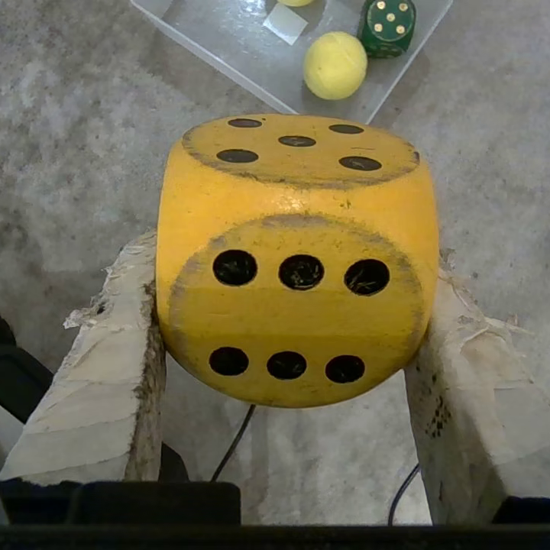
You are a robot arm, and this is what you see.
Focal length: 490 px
1. If I'm looking through this camera, how far away is the tennis ball seen at (337, 62)? Tell me briefly.
48.6 cm from the camera.
2. To pick up the tennis ball seen at (337, 62), how wide is it across? Answer in a sentence.
It measures about 6.3 cm.
